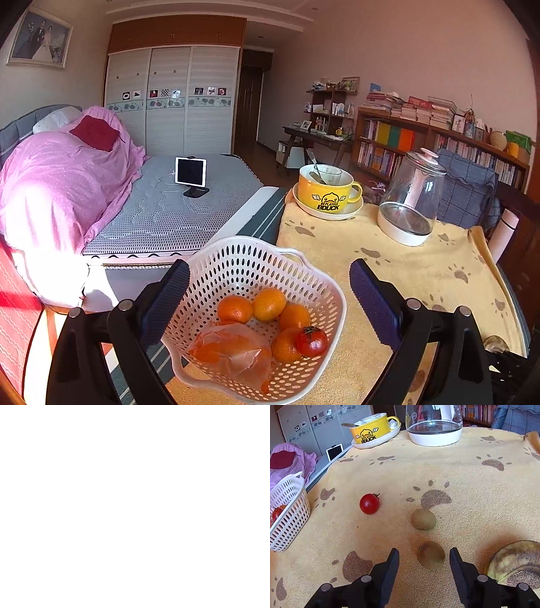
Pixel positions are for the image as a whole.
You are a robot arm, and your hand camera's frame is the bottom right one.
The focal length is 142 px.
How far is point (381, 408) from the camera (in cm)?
382.3
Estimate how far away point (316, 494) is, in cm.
25.9
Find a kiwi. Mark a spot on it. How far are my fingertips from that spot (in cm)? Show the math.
Where the fingertips would meet: pixel (425, 554), depth: about 12.9 cm
Kiwi: pixel (430, 555), depth: about 12.6 cm
Forward = object depth - fingertip depth = 12.6 - 12.9 = -0.3 cm
Right of the fingertips: about 0.5 cm
Down from the fingertips: about 0.0 cm
Distance = sqrt(forward^2 + right^2 + down^2) = sqrt((-0.3)^2 + 0.5^2 + 0.0^2) = 0.6 cm
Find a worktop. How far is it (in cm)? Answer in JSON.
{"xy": [494, 501], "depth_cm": 18.5}
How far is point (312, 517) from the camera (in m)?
0.22
